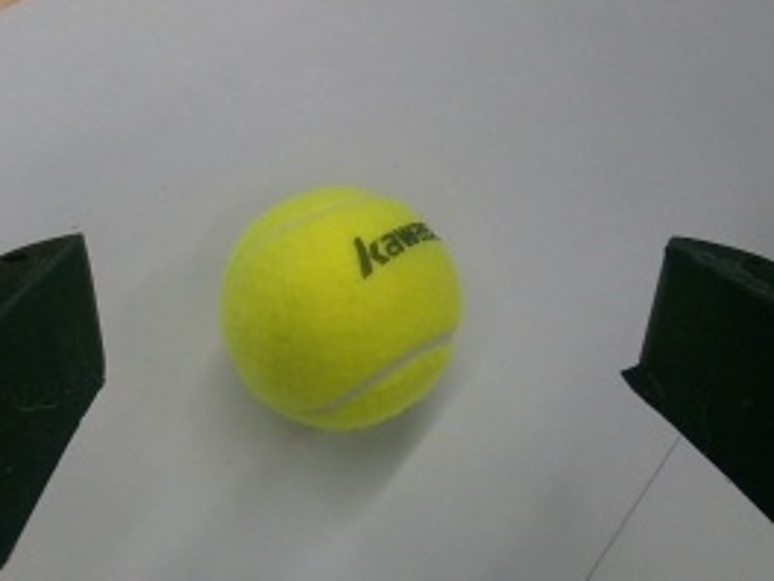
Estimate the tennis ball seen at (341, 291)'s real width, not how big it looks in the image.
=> 6.0 cm
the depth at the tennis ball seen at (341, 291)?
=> 14.7 cm
